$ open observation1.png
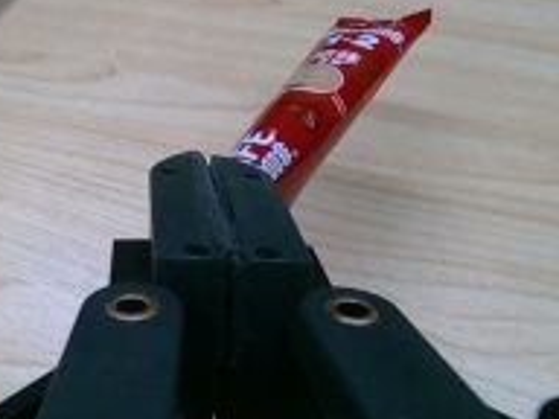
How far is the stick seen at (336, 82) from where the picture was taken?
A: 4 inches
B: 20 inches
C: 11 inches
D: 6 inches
D: 6 inches
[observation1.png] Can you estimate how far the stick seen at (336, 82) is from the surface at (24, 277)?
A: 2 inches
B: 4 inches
B: 4 inches
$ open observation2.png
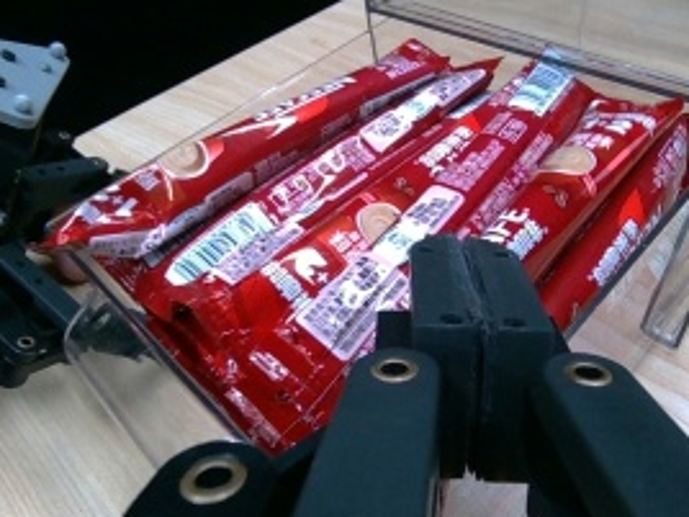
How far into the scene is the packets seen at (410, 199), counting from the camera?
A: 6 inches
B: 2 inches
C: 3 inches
A: 6 inches
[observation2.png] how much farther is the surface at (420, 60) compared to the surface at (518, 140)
2 inches
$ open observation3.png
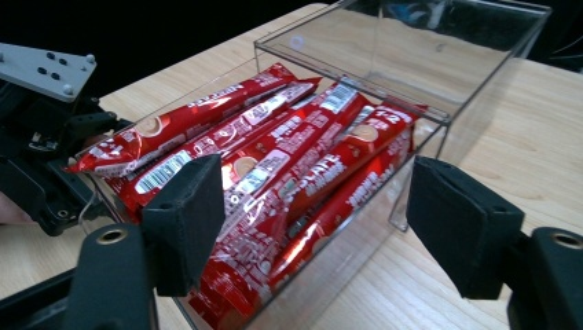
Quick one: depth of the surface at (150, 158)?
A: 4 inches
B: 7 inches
B: 7 inches
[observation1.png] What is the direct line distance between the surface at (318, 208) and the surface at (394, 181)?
1 inch
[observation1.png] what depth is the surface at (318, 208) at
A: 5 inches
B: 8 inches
B: 8 inches
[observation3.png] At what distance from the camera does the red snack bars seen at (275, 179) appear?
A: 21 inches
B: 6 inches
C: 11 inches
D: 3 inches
B: 6 inches
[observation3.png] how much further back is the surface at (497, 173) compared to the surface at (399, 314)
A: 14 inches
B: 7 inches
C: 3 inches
C: 3 inches
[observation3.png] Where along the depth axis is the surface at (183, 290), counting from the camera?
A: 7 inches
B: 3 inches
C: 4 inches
B: 3 inches
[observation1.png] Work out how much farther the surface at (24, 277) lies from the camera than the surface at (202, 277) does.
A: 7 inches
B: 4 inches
B: 4 inches
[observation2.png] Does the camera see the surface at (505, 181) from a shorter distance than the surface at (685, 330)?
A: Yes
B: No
A: Yes
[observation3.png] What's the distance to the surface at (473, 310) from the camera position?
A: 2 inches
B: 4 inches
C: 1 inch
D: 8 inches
D: 8 inches
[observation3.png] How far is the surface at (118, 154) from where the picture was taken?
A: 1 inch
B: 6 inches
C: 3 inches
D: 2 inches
B: 6 inches
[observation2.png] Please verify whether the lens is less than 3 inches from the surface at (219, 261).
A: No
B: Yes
A: No
